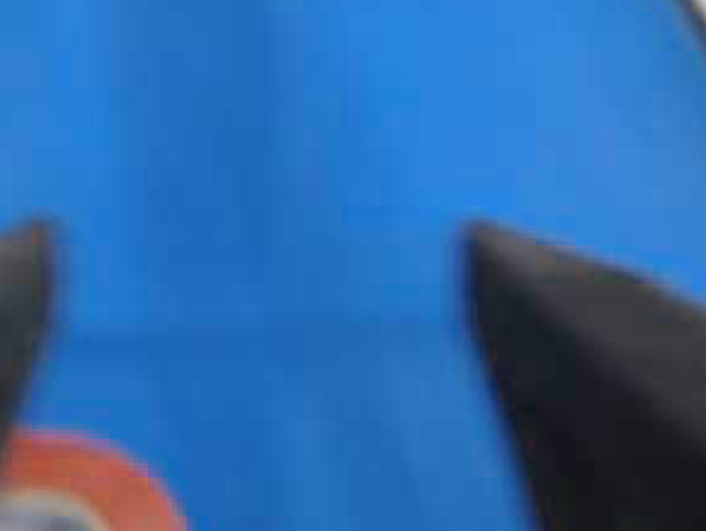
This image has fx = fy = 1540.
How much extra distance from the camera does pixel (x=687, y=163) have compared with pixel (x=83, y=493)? By about 169 mm.
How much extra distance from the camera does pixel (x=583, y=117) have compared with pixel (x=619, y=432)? By about 451 mm.
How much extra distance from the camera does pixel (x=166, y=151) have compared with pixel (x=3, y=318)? By about 374 mm.
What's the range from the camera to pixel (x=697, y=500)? 99 mm or so.
